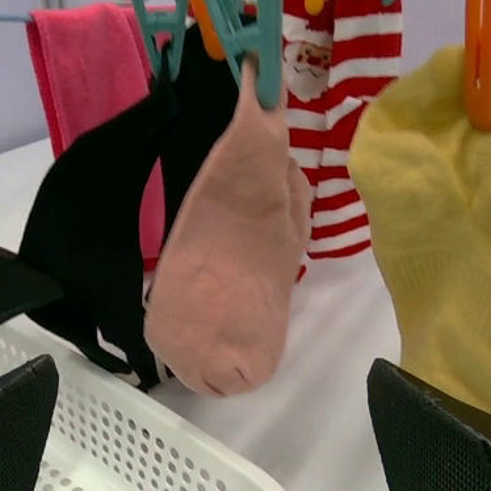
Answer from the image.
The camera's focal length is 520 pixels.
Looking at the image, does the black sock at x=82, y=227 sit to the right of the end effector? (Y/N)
N
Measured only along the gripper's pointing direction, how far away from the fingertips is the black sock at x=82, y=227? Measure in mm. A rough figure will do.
Along where the gripper points, the separation between its tips and the black sock at x=82, y=227 is 114 mm.
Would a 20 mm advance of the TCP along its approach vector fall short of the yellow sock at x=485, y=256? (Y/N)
Y
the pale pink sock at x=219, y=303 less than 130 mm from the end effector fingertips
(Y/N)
Y
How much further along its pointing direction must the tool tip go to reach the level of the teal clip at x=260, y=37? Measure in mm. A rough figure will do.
Looking down the gripper's axis, the fingertips are behind the teal clip at x=260, y=37 by 111 mm.
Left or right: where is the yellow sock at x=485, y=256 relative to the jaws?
Relative to my fingers, the yellow sock at x=485, y=256 is on my right.
